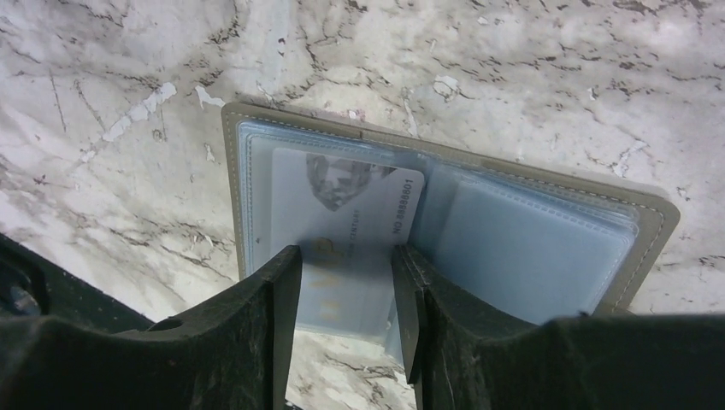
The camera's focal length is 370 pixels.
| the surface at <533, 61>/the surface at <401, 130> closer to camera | The surface at <533, 61>. |
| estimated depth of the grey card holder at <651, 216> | 11 centimeters. |
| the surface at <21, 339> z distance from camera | 3 centimeters. |
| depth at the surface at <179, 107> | 16 centimeters. |
